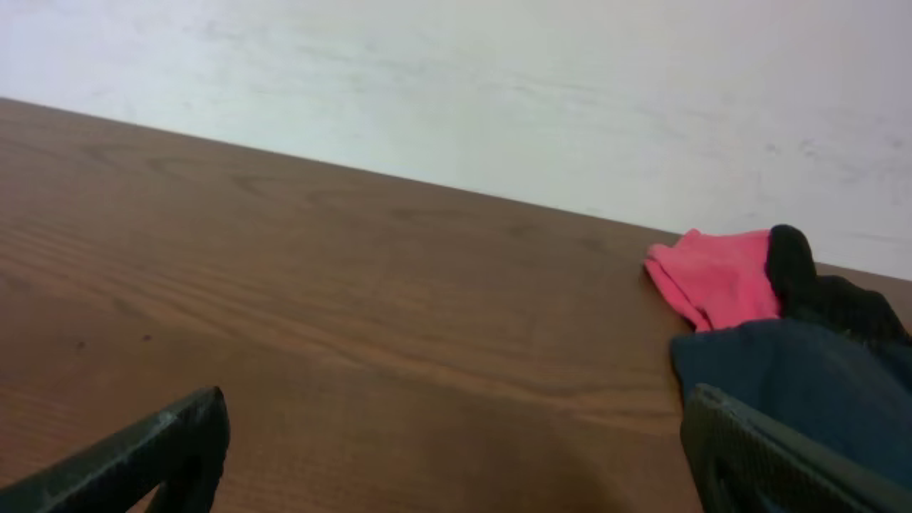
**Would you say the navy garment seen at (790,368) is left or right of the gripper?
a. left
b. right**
b

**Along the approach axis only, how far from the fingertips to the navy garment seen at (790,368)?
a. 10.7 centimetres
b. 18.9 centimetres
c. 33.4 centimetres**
b

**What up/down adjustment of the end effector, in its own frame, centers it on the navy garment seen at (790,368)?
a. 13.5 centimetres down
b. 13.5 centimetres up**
a

